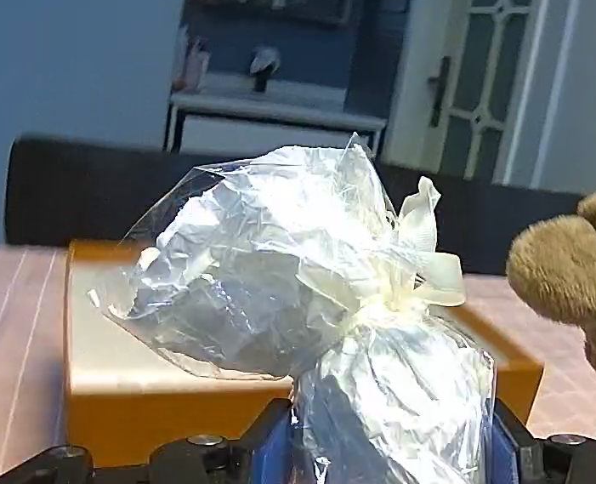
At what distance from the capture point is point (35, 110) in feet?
6.095

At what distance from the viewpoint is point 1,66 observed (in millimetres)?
1782

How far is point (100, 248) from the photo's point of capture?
18.49 inches

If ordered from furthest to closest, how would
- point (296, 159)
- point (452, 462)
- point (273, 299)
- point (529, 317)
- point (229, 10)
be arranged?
point (229, 10)
point (529, 317)
point (296, 159)
point (273, 299)
point (452, 462)

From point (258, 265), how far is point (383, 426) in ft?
0.147

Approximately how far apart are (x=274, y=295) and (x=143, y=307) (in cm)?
3.2

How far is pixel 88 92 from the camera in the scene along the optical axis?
74.24 inches

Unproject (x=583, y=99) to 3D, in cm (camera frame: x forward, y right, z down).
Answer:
(126.4, 61.3, -31.7)

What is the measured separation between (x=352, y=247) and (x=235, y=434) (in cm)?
20.0

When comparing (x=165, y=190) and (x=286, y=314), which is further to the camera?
(x=165, y=190)

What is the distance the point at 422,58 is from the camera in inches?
83.03

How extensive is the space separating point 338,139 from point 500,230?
130.3cm

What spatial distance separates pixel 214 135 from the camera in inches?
82.86

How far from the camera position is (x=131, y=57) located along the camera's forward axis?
188.8 centimetres

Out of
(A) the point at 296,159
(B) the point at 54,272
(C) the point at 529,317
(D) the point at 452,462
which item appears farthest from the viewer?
(C) the point at 529,317

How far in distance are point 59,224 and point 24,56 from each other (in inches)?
49.73

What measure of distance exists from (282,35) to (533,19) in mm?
1341

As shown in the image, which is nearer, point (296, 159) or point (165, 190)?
point (296, 159)

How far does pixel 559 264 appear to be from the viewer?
204 millimetres

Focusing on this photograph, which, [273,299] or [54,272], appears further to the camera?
[54,272]

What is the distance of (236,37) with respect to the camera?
8.182 ft

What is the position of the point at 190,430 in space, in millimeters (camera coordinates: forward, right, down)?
(304, -55, 92)

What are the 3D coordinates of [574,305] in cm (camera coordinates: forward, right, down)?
(19.5, 9.0, 2.1)
